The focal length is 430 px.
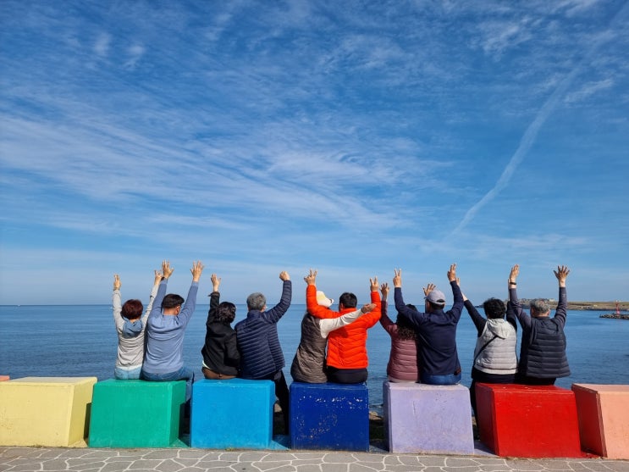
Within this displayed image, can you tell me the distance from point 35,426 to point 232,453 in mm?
2710

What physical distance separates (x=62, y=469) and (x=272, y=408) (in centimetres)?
252

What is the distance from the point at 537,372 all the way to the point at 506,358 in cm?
42

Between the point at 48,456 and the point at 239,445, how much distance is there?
2.33 meters

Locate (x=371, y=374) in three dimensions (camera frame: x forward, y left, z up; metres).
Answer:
(22.59, -2.95, -7.18)

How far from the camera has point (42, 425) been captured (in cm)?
582

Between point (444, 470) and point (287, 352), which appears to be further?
point (287, 352)

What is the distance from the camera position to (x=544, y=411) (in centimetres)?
550

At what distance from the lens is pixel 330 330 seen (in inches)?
237

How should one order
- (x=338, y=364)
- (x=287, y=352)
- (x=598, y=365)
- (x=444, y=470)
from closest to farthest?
(x=444, y=470)
(x=338, y=364)
(x=598, y=365)
(x=287, y=352)

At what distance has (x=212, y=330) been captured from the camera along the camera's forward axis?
20.4 feet

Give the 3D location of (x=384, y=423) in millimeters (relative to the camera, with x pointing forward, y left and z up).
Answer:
(6023, -974, -2594)

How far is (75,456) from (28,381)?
138 centimetres

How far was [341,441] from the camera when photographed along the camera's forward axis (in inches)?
223

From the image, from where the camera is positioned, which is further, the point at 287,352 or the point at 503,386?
the point at 287,352

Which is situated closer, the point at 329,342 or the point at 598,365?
the point at 329,342

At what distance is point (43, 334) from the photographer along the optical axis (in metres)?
52.2

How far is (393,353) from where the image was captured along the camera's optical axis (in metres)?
6.27

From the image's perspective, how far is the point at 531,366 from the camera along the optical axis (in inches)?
233

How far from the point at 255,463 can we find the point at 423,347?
2.66 m

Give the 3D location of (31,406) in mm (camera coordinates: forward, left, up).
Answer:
(5836, 3799, -2286)

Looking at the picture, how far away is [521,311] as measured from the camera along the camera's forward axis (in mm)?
6086

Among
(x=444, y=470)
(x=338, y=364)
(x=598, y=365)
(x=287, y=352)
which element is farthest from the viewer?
(x=287, y=352)
